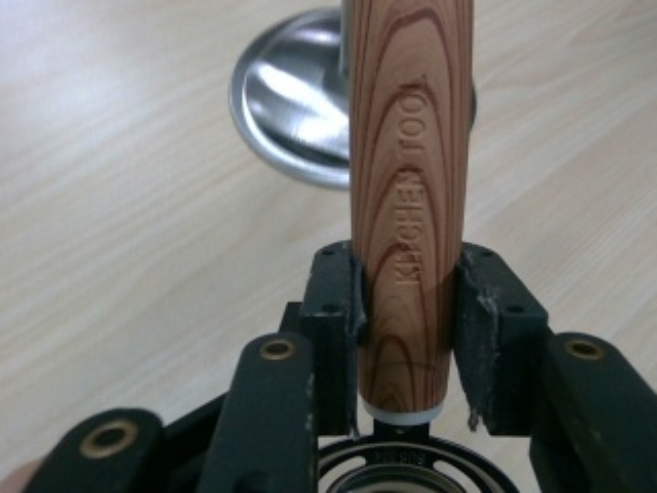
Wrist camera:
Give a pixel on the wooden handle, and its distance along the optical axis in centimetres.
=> (x=409, y=155), 8.6 cm
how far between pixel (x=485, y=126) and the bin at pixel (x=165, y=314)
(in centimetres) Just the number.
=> Bin not found
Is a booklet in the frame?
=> No
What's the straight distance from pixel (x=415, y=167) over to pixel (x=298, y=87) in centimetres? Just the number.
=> 19.8
